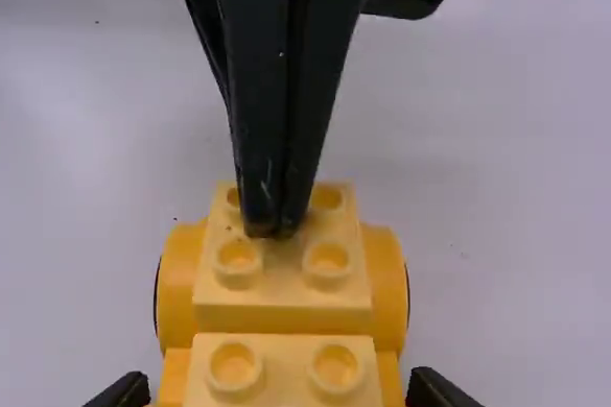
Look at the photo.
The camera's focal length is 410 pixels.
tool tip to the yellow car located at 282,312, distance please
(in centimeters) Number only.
3.2
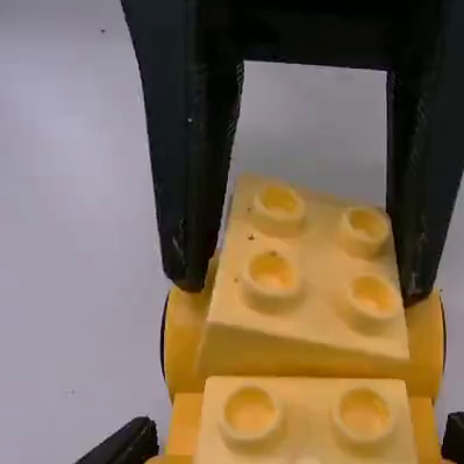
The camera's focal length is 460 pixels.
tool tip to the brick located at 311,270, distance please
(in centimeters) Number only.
3.9
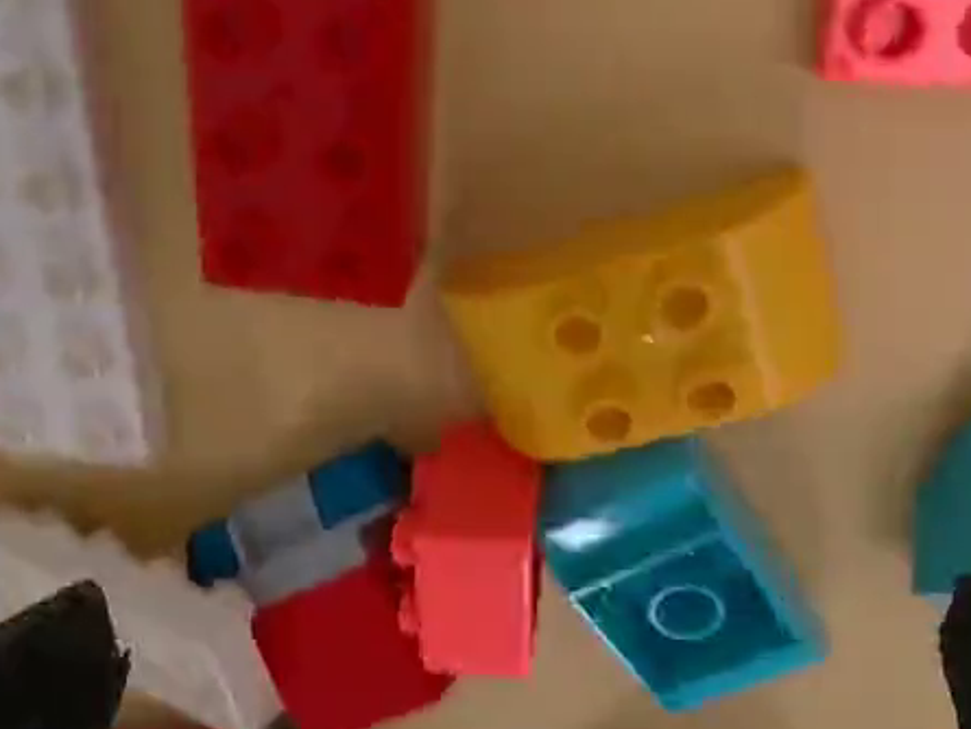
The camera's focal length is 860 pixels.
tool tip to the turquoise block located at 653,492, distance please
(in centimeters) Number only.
5.6
